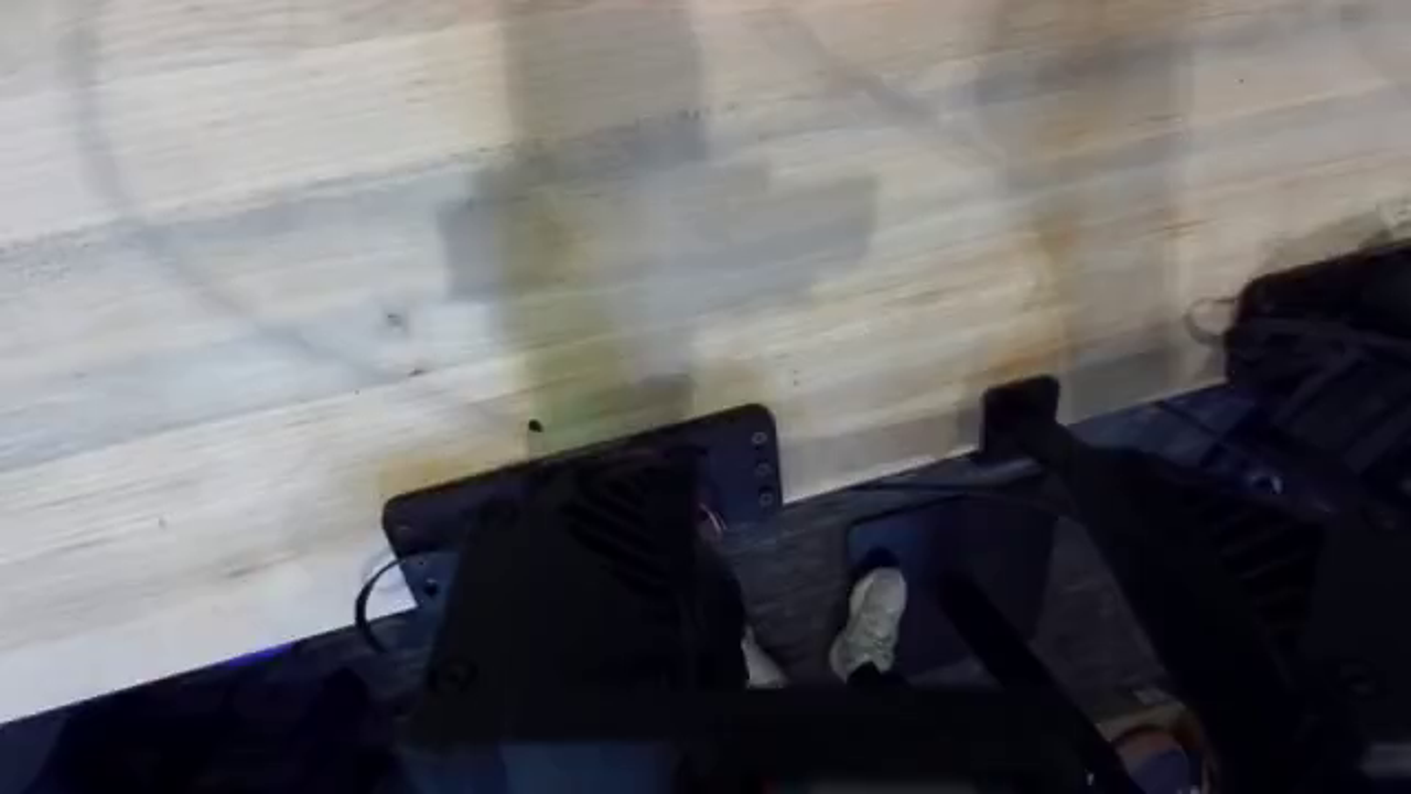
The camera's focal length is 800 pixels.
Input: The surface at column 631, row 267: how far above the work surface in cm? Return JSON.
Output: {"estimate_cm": 0.0}
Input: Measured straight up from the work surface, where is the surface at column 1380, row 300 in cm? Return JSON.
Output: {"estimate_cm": 4.5}
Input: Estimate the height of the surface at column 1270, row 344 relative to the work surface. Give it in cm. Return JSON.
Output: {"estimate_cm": 2.9}
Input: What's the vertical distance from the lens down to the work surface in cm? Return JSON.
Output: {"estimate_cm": 34.7}
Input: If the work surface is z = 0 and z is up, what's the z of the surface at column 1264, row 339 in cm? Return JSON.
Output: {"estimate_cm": 2.6}
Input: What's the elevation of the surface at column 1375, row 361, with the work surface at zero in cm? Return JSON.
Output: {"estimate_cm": 7.7}
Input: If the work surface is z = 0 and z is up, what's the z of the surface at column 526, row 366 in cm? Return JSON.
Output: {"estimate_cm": 0.0}
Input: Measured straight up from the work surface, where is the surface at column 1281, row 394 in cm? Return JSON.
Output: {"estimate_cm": 4.6}
